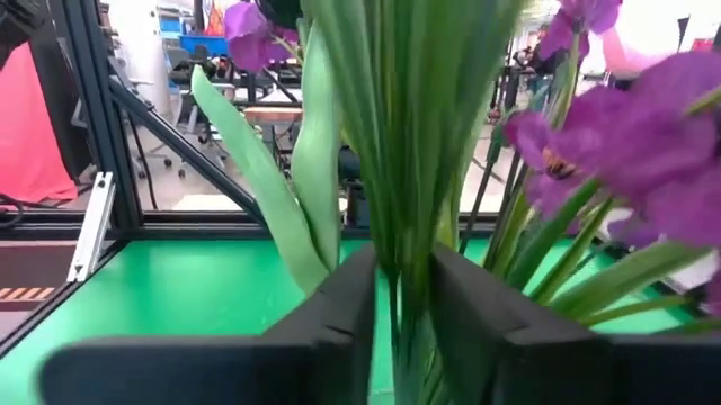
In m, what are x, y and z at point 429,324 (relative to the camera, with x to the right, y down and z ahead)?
(0.019, 0.033, 0.096)

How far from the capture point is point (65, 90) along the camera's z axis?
114.24 inches

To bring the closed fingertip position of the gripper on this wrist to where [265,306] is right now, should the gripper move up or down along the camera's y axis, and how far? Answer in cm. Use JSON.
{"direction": "down", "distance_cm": 10.3}

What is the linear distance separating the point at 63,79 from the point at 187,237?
10.799 ft

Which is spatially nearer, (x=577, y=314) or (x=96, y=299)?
(x=577, y=314)

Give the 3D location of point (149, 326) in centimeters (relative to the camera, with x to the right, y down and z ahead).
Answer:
(-21.9, 13.3, 37.8)

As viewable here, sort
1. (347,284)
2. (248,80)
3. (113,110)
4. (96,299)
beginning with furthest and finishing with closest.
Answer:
(248,80) → (113,110) → (96,299) → (347,284)

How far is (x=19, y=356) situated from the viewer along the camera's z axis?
13.30 inches

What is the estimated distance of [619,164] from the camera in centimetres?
10.3

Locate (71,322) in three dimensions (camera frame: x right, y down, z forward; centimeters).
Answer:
(-30.2, 12.9, 38.0)

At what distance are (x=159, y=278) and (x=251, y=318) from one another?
153 millimetres

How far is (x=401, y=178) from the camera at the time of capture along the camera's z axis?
92 mm

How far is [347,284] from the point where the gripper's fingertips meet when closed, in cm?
3.5

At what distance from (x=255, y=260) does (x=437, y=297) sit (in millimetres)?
450

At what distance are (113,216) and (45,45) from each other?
3.197 meters

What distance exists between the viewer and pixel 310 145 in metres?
0.113

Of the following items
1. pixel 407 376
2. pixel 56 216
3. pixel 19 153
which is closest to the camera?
pixel 407 376

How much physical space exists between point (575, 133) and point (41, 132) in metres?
3.553

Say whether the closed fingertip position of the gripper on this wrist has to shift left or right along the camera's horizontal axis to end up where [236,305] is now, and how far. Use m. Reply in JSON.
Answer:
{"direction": "left", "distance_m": 0.151}

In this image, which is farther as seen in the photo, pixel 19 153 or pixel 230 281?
pixel 19 153

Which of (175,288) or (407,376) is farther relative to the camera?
(175,288)

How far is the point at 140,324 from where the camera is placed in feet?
1.251

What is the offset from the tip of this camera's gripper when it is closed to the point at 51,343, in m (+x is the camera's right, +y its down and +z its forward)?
(-0.311, 0.122, 0.245)

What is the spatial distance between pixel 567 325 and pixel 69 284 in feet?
1.801

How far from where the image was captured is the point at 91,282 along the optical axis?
445 millimetres

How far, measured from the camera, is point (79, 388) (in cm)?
3.5

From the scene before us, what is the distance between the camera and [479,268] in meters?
0.085
